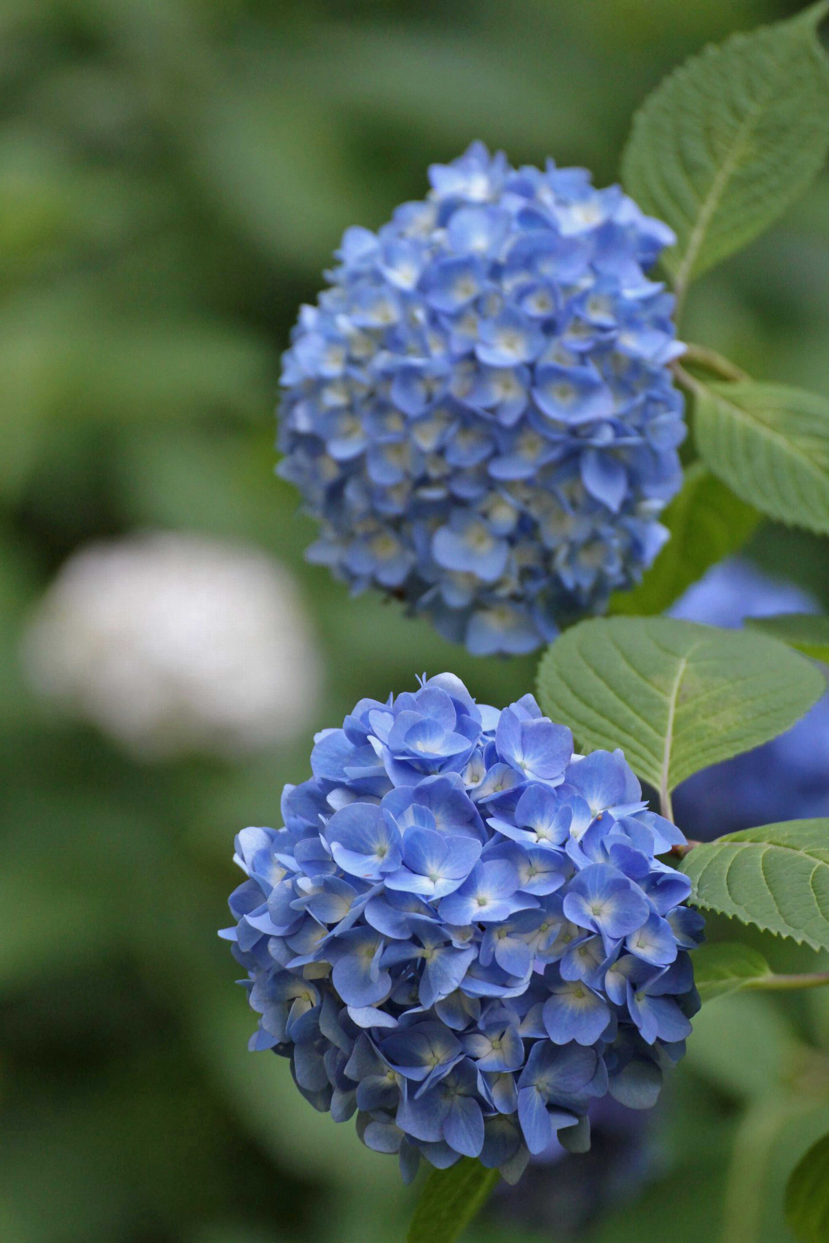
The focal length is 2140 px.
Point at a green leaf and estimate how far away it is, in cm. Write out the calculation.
Position in the image: (690, 541)
Edge pixels: (635, 614), (730, 490)
Size in the image = √((730 − 635)² + (614 − 490)²) = 156 px
Physical size ≈ 4.5 cm
Depth = focal length × physical size / size in the image = 2140 × 4.5 / 156 = 61.7 cm
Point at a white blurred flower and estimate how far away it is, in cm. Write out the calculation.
Position in the image: (178, 645)
Edge pixels: (34, 618), (320, 673)
Size in the image = √((320 − 34)² + (673 − 618)²) = 291 px
Physical size ≈ 16.0 cm
Depth = focal length × physical size / size in the image = 2140 × 16.0 / 291 = 117.7 cm
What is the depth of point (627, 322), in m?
0.55
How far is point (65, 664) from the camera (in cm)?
115.2
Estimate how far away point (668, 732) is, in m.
0.50
